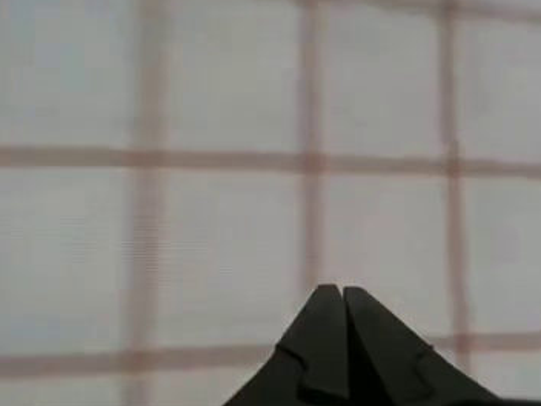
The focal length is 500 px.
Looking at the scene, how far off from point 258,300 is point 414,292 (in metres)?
0.063

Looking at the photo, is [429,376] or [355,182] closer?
[429,376]

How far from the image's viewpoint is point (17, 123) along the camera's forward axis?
0.596ft

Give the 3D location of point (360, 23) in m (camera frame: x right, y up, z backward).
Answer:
(0.039, 0.077, -0.217)

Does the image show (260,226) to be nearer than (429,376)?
No

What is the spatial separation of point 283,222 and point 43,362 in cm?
9.7

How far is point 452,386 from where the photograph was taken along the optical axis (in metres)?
0.062

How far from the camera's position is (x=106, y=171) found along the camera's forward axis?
184 millimetres

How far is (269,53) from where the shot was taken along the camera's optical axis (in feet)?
0.676

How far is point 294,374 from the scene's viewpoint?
0.214 ft

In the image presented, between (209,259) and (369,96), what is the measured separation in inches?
3.77

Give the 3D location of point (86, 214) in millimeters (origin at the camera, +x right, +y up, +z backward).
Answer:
(-66, -4, -180)

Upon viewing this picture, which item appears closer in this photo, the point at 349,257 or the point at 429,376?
the point at 429,376

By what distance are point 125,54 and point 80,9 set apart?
2.4 centimetres

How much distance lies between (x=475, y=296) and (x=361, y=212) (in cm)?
5.9

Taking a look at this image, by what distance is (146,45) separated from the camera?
19.7 centimetres

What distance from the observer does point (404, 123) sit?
0.693ft

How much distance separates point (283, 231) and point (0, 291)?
0.101 metres

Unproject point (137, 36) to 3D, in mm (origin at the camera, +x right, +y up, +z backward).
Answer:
(-51, 64, -197)

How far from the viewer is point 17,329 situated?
0.168 metres

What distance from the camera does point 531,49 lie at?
23.0 cm
